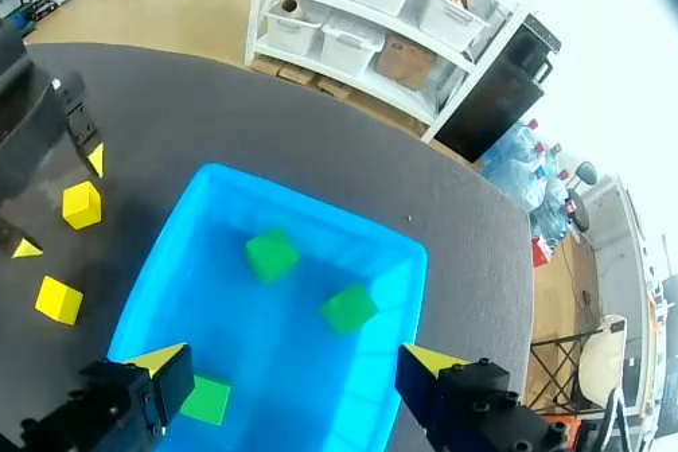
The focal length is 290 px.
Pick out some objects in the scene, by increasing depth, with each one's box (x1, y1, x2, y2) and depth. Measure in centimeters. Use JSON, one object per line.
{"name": "green cube", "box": [180, 374, 231, 425], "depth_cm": 15.8}
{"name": "yellow cube", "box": [62, 180, 101, 230], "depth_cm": 19.0}
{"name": "green cube", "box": [322, 282, 378, 334], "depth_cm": 20.1}
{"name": "green cube", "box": [246, 229, 300, 284], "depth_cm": 20.5}
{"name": "plastic water bottle", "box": [486, 159, 546, 213], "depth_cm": 100.5}
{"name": "white plastic bin", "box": [320, 15, 385, 75], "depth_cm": 108.4}
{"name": "white plastic bin", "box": [266, 1, 330, 55], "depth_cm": 112.1}
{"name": "cardboard box", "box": [377, 32, 437, 90], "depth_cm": 116.8}
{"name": "white storage shelf", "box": [254, 36, 437, 125], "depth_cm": 129.2}
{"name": "cardboard box", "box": [250, 55, 284, 77], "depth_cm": 132.4}
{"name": "cardboard box", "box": [277, 63, 316, 86], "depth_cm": 132.4}
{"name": "cardboard box", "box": [316, 77, 352, 101], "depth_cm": 133.6}

